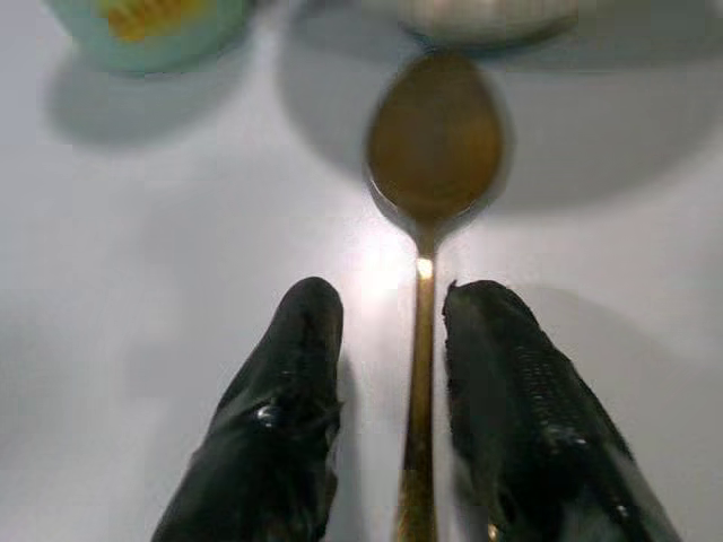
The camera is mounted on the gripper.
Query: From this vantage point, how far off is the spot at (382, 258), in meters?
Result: 0.133 m
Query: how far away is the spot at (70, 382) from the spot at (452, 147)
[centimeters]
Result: 13.1 cm
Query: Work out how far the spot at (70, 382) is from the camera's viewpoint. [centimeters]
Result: 13.0 cm
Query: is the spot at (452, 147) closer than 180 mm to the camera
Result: yes
